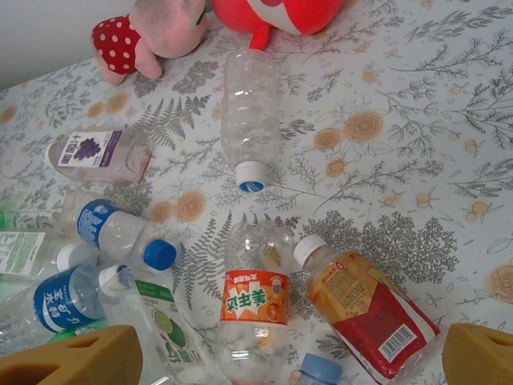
Prompt: to avoid bumping into the orange-labelled bottle at <256, 308>, should the gripper go left or right?
Response: right

Prompt: to line up with the white-capped red-labelled bottle at <371, 312>, should the gripper go left or right?
Response: right

